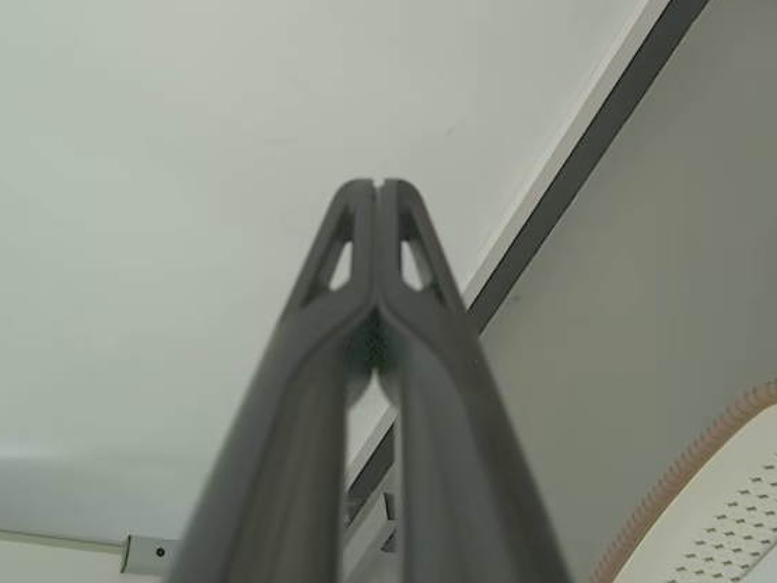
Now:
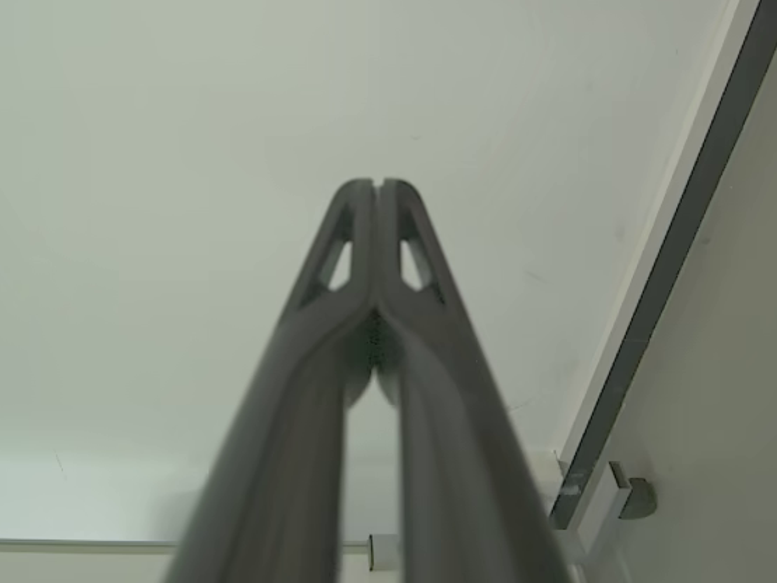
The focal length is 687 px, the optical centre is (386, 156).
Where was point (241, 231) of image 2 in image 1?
[68, 195]
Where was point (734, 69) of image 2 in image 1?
[574, 149]
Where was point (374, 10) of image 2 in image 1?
[263, 7]
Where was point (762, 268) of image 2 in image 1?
[559, 333]
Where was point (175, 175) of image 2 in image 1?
[10, 120]
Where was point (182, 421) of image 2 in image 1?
out of view
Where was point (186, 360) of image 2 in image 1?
out of view
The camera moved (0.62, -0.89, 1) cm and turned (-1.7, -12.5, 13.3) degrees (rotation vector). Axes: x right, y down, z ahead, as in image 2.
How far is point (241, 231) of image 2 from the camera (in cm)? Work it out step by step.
In image 1: (68, 195)
Lens distortion: small
With the camera's turn undone = (68, 195) rotated by (1.7, 12.5, -13.3) degrees = (249, 223)
Shift in x = 249 - 241 = 8 px, too small to triangulate
Depth: about 82.4 cm
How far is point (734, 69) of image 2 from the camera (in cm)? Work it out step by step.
In image 1: (574, 149)
Lens distortion: small
With the camera's turn undone = (574, 149) rotated by (1.7, 12.5, -13.3) degrees = (737, 62)
Shift in y = 62 - 69 = -7 px, too small to triangulate
Depth: about 73.5 cm
